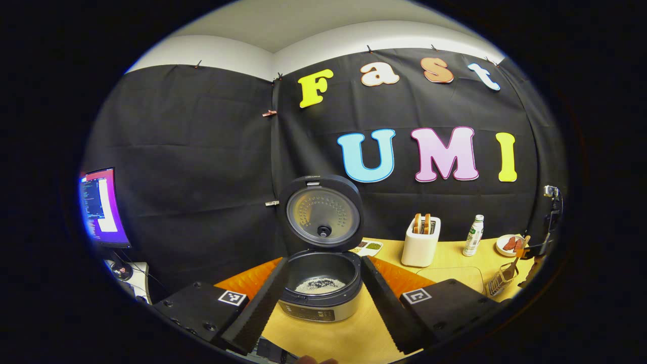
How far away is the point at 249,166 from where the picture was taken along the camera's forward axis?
96.7 centimetres

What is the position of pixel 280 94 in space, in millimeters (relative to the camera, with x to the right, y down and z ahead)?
(-346, -808, 1064)

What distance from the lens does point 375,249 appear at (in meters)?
0.687

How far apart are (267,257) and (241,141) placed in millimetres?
924

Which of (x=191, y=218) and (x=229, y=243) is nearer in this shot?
(x=191, y=218)

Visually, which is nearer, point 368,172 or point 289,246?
point 368,172

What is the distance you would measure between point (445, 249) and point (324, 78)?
1330 mm

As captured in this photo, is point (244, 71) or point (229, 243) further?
point (244, 71)

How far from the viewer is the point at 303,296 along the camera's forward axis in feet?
0.857

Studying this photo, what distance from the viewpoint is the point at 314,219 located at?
1.537ft

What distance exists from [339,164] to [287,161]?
385 millimetres

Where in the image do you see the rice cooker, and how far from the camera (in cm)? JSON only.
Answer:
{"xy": [320, 290], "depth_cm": 38.2}

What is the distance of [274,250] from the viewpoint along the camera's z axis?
3.504 feet

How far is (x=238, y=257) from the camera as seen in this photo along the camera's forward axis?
830 millimetres

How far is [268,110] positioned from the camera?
3.529ft

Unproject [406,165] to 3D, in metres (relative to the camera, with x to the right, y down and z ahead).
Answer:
(0.426, -0.114, 0.761)

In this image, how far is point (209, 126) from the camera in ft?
2.359

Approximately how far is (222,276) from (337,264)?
2.685ft
